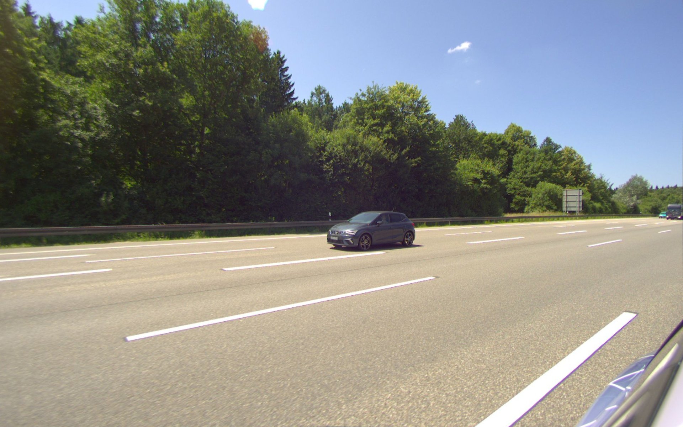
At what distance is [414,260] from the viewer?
10.6 m

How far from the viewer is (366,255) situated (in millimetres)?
11573

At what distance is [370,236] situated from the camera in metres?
13.2

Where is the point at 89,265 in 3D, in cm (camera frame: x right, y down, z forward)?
(-655, 143, 933)

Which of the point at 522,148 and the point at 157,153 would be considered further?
the point at 522,148

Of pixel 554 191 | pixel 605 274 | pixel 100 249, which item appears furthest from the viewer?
pixel 554 191

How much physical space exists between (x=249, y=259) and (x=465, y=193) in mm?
39311

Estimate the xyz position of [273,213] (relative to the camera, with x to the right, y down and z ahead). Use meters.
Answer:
(-4.90, 0.31, 27.23)

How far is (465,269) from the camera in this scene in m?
8.88

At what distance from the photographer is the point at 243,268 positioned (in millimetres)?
8914

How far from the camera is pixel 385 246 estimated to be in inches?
579

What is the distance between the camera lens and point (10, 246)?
1375 cm

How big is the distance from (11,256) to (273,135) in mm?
16906

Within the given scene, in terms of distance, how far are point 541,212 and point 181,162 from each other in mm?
54508

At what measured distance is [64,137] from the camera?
1986cm

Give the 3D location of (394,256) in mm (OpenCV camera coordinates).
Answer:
(1853, 1456, 11421)

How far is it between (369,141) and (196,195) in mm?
15896

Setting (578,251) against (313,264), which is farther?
(578,251)

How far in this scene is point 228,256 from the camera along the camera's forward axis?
11.1m

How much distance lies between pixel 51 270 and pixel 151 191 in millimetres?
14709

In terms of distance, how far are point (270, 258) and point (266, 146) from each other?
1668 centimetres

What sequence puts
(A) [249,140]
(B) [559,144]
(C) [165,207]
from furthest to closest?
(B) [559,144]
(A) [249,140]
(C) [165,207]

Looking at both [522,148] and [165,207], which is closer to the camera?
[165,207]
